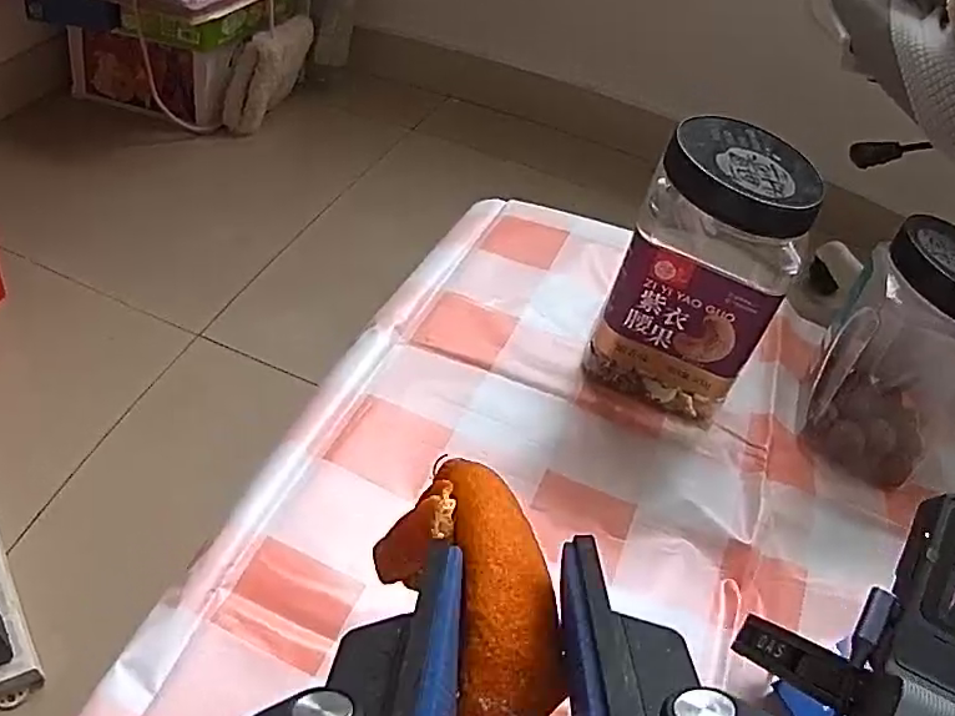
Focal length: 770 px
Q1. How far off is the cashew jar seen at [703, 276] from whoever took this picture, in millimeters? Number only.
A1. 413

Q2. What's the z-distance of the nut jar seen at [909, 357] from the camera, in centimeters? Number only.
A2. 41.7

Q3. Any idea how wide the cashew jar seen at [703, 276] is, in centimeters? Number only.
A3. 9.3

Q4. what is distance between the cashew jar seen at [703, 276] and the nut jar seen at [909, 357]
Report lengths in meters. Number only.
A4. 0.139

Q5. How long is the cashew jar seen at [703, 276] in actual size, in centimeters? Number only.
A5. 18.7

